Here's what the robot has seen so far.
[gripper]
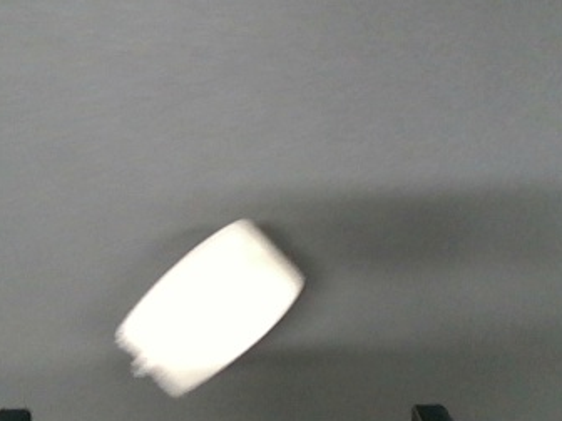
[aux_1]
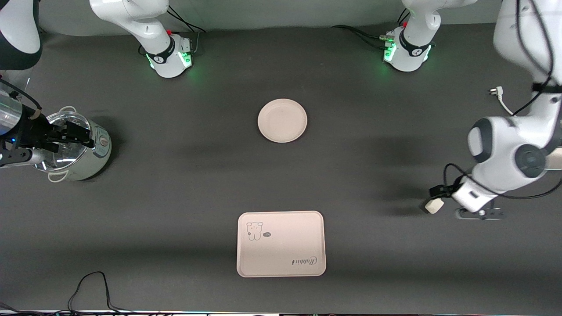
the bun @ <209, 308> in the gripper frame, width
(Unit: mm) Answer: 41
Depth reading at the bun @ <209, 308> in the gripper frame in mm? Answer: 231
